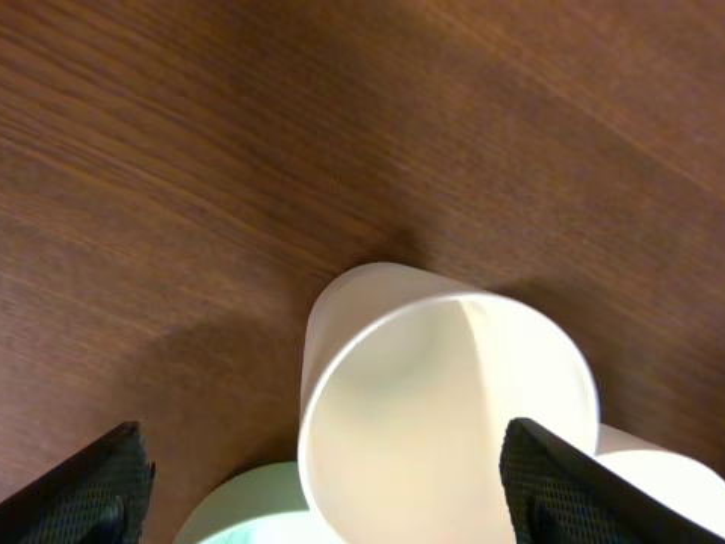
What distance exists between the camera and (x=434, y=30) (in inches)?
7.20

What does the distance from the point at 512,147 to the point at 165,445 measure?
18.5 cm

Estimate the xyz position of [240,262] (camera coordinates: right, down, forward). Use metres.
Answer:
(-0.047, -0.004, 0.187)

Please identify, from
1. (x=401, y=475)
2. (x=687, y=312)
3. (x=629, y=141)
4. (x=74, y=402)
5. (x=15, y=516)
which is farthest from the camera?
(x=687, y=312)

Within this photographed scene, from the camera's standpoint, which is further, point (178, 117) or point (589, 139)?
point (589, 139)

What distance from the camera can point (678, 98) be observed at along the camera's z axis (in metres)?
0.207

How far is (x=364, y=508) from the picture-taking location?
141 millimetres

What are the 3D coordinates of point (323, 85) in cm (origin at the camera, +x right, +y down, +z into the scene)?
(-1.4, -6.9, 17.9)

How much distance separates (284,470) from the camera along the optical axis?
0.638 feet

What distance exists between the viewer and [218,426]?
19.9cm

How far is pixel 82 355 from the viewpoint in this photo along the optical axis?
18.3cm

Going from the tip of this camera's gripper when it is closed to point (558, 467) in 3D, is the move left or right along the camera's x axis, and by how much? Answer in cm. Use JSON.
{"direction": "right", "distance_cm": 3.7}

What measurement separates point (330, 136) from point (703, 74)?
15.5 cm

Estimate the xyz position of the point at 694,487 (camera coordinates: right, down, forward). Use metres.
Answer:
(0.127, 0.083, 0.195)

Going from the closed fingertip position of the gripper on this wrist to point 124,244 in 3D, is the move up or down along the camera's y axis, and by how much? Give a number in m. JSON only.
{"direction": "up", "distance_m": 0.044}

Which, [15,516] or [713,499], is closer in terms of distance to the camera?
[15,516]

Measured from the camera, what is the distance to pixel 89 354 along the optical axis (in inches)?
7.22

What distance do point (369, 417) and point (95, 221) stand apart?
126 mm

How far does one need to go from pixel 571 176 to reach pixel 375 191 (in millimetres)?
82

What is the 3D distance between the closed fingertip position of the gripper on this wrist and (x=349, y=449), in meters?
0.074

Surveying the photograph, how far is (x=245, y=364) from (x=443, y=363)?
0.080m

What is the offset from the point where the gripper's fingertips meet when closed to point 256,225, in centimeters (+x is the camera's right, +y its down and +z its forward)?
(-3.4, -5.2, 9.1)

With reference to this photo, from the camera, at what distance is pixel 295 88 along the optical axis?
17.8cm

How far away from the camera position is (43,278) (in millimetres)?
174

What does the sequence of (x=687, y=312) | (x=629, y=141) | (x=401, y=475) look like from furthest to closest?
(x=687, y=312), (x=629, y=141), (x=401, y=475)

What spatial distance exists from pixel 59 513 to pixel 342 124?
15.3cm

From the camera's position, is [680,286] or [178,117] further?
[680,286]
